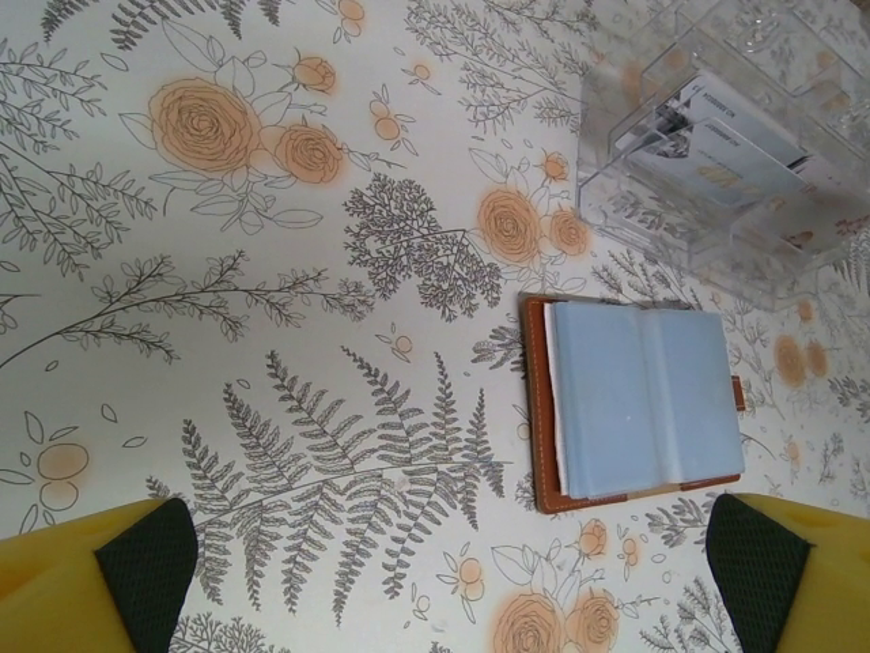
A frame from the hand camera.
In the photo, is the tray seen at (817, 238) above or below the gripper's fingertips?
The tray seen at (817, 238) appears above the gripper's fingertips in the photo.
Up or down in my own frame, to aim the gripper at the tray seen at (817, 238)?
Move the gripper down.
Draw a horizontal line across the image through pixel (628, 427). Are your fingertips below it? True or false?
True.
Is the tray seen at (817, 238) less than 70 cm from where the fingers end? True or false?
True.
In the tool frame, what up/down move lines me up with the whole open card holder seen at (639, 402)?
Move the gripper 8.5 cm down.
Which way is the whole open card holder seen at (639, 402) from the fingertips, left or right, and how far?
From here, 10.3 cm right.
